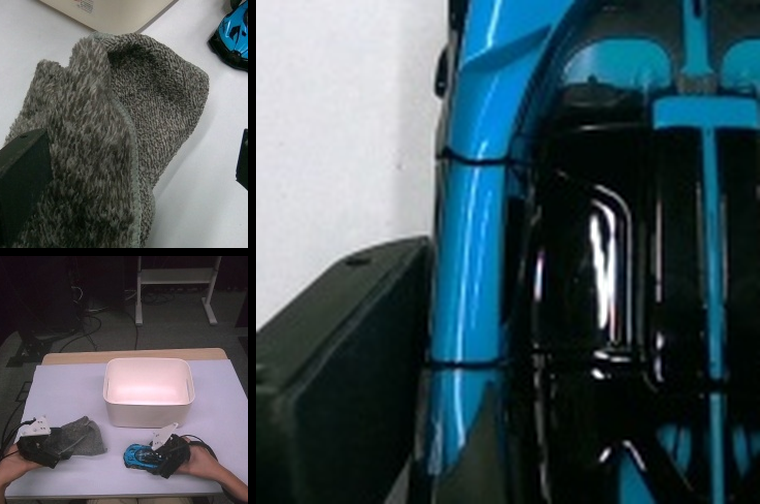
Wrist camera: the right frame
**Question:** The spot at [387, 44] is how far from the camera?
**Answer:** Estimated at 0.124 metres.

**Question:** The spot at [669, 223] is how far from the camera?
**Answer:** Estimated at 0.067 metres.

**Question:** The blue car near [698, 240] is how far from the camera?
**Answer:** Estimated at 0.066 metres.

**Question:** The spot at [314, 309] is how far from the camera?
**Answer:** Estimated at 0.076 metres.

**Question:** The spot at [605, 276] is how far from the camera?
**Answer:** Estimated at 0.068 metres.

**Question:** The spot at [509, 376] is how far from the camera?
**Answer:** Estimated at 0.070 metres.

